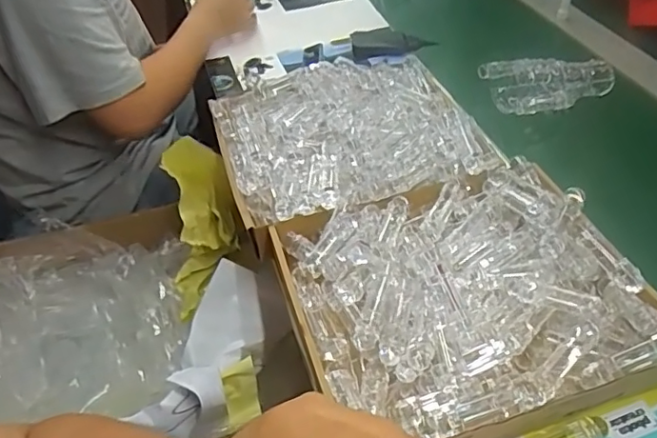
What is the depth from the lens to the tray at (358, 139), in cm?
68.9
